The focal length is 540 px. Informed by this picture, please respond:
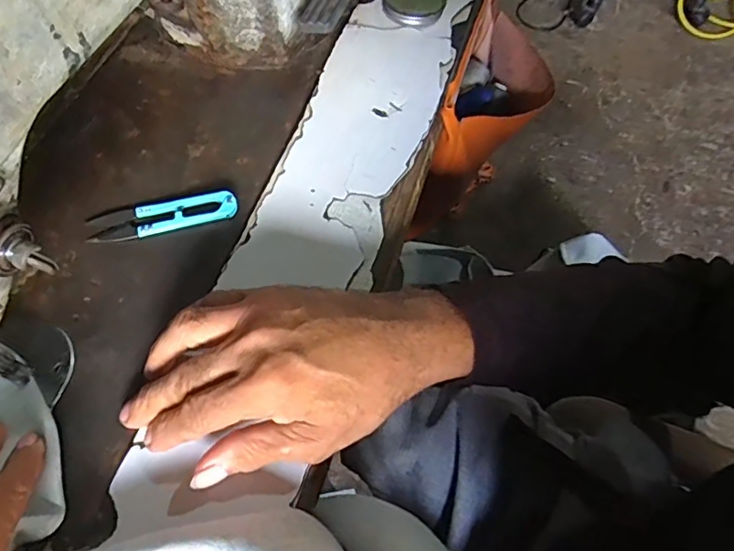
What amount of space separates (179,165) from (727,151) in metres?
1.498

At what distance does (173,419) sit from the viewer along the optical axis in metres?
0.279

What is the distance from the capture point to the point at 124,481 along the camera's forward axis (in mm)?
290

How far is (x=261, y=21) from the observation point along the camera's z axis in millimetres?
389

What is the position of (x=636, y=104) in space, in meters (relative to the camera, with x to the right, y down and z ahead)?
(0.706, -0.460, 1.495)

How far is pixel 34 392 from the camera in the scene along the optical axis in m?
0.305

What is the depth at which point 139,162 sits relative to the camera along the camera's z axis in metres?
0.386

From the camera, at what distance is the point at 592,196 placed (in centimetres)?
135.3

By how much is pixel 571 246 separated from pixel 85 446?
3.098 ft

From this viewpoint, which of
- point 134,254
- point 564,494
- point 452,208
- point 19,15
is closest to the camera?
point 19,15

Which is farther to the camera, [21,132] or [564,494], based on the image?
[564,494]

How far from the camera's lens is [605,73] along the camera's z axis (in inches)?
58.40

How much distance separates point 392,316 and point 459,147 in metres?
0.249

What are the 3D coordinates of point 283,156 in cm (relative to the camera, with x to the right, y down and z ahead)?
(-6.4, -9.0, 39.6)

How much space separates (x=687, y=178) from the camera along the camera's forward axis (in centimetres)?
139.2

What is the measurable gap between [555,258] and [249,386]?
0.980 metres

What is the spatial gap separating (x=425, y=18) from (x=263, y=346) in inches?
13.02

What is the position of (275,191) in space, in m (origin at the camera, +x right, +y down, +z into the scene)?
(-0.066, -0.061, 0.376)

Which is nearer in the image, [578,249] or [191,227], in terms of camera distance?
[191,227]

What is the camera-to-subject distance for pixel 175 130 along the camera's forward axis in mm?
399

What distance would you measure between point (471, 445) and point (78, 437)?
1.080 ft

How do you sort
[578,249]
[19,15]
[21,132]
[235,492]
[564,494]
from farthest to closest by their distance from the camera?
1. [578,249]
2. [564,494]
3. [235,492]
4. [21,132]
5. [19,15]
